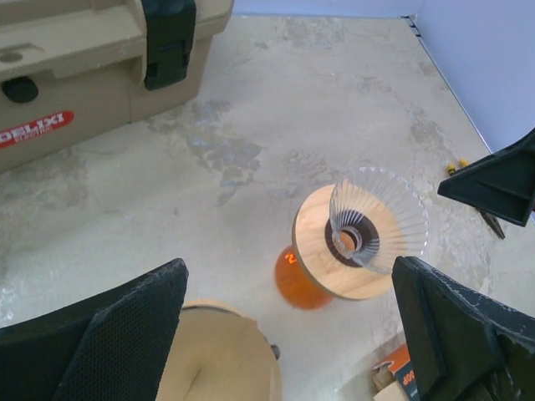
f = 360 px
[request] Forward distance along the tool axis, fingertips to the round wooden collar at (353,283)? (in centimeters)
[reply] 8.7 centimeters
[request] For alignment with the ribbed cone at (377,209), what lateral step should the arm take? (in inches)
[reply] Right: 2.8 inches
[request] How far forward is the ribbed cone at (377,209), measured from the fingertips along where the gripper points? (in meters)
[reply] 0.155 meters
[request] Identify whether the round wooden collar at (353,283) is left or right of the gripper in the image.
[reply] Right
